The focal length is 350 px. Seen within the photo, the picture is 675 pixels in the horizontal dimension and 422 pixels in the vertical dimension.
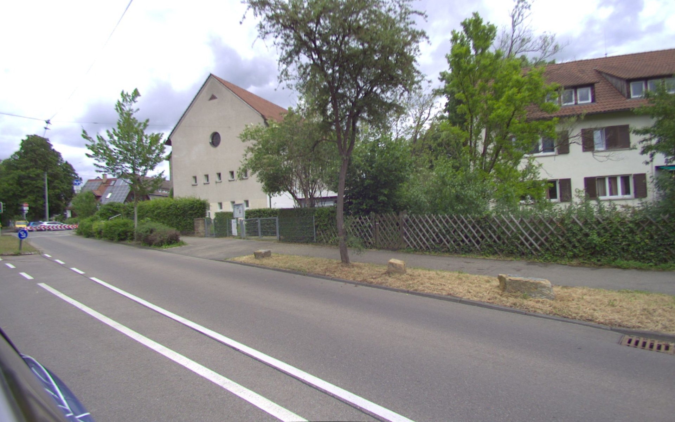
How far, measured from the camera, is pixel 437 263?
30.2 feet

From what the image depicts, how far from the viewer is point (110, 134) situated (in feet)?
59.0

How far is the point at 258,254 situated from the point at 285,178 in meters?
3.82

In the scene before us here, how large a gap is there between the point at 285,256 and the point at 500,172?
920 cm

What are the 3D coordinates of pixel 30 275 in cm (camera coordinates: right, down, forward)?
(-818, 174, 952)

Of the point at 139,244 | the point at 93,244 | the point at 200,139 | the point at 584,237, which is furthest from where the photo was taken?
the point at 200,139

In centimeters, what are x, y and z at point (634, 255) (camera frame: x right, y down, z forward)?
(649, 96, 753)

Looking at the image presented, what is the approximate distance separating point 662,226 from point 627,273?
4.37 feet

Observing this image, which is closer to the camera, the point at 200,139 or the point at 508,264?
the point at 508,264

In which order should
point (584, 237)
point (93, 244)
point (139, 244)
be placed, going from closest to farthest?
point (584, 237), point (139, 244), point (93, 244)

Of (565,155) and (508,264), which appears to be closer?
(508,264)

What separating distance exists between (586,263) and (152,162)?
2119 cm

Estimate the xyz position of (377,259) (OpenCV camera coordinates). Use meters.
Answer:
(1.34, 1.42, 10.31)

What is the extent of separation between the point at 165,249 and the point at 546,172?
22.2 meters

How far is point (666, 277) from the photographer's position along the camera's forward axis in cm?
645

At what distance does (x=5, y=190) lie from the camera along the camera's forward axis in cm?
6306

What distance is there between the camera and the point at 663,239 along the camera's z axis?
7.25 meters

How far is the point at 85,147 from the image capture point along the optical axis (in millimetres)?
19053

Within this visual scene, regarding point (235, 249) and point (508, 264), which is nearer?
point (508, 264)

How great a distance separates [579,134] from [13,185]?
277ft

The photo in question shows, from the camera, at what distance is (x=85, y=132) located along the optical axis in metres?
19.5

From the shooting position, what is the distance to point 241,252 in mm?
13541

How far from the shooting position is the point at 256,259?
36.7ft
